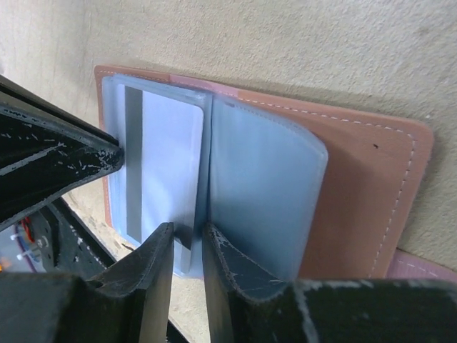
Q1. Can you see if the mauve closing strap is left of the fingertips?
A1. No

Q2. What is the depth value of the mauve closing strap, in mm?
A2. 93 mm

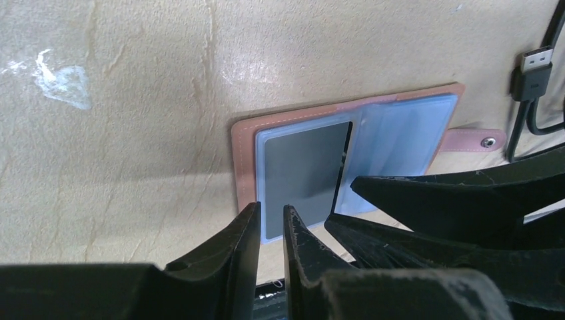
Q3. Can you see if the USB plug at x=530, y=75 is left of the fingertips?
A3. No

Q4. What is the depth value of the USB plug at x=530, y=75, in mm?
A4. 199 mm

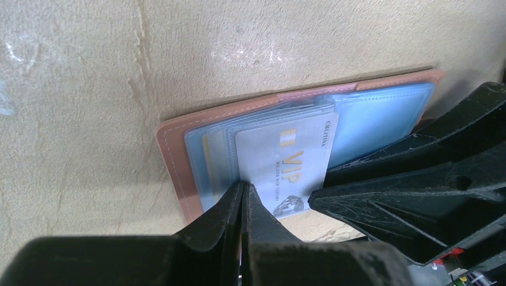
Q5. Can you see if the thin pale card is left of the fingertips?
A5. No

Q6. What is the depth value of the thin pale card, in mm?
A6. 139 mm

